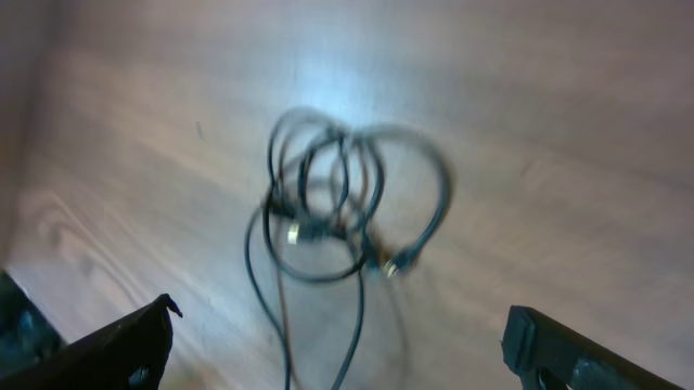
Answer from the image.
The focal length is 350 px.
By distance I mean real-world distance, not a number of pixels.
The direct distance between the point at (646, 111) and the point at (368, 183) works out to 22.5 cm.
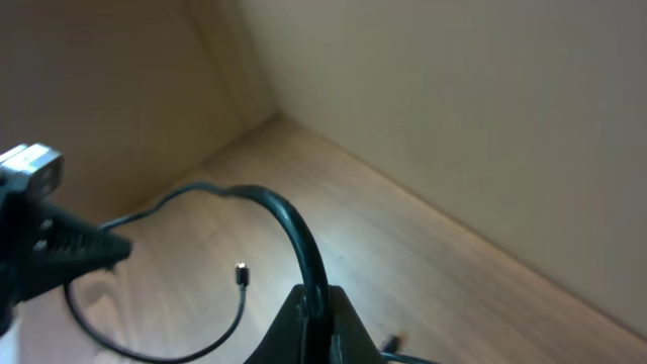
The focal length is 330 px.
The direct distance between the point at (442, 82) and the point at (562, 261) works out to 29.6 cm.
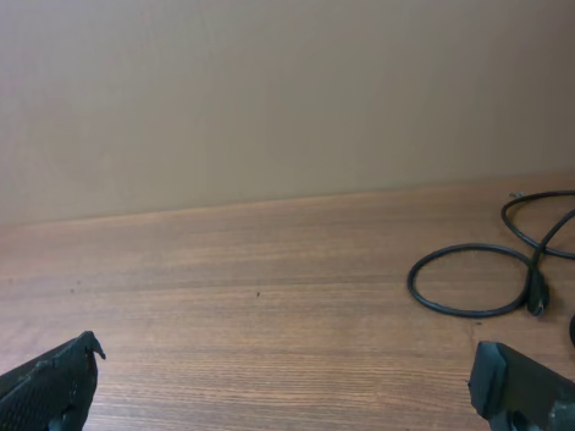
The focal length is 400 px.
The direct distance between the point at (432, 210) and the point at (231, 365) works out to 33.1 cm.
